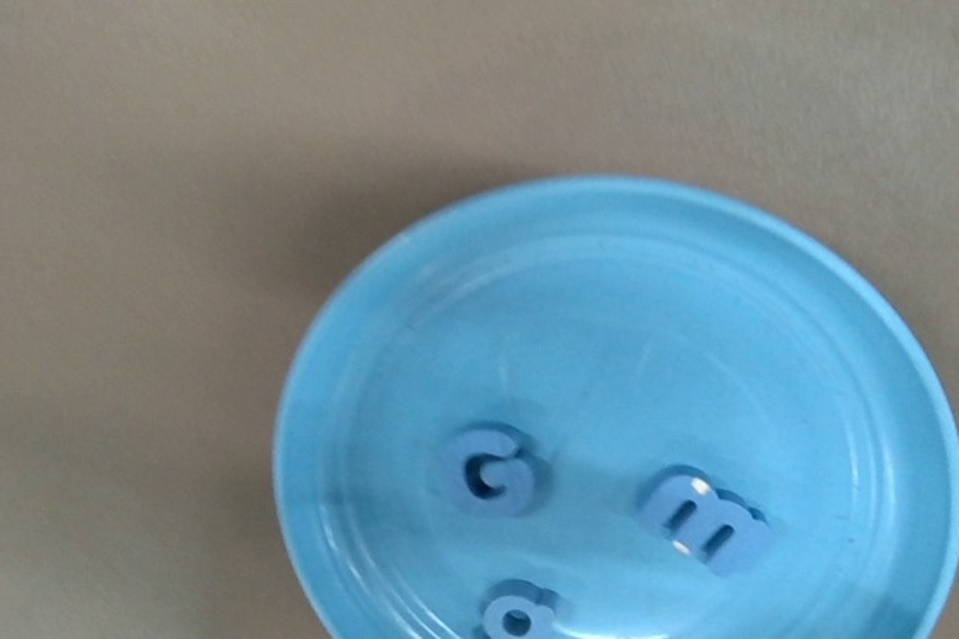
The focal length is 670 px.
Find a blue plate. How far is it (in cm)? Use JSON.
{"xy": [640, 332], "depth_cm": 19.1}
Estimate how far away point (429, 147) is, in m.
0.191
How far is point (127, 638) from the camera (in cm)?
28.5
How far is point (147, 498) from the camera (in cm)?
25.6
